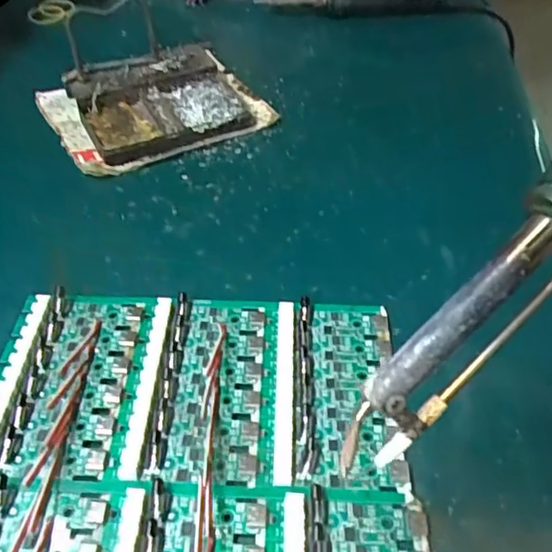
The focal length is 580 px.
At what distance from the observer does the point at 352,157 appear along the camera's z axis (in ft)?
1.353

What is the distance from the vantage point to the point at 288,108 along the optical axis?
0.446m

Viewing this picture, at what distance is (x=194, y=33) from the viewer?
20.84 inches

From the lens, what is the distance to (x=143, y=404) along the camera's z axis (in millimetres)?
257

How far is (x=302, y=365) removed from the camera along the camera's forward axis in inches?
10.90

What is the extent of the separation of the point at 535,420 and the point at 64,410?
0.212m

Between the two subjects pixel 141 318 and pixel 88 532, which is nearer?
pixel 88 532

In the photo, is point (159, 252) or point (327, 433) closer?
point (327, 433)

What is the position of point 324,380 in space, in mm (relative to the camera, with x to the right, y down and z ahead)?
(23, 49, 275)

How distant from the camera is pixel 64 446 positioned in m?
0.249

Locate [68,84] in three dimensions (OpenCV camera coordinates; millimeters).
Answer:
(-152, -141, 426)

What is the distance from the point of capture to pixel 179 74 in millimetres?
439

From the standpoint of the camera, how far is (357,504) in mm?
234

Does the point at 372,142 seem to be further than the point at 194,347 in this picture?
Yes

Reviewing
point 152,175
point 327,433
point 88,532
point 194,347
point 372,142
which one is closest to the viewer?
point 88,532

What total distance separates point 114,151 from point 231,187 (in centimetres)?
8.0

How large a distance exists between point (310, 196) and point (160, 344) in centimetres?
14.8

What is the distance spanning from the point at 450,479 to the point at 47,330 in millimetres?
201

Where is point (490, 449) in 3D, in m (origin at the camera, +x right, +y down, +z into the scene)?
(0.093, 0.075, 0.250)

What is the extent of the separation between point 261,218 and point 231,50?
0.230 metres

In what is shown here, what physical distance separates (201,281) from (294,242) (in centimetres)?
6.2

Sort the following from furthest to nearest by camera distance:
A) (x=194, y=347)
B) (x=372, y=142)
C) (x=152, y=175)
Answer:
(x=372, y=142) > (x=152, y=175) > (x=194, y=347)

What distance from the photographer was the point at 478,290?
18.7 centimetres
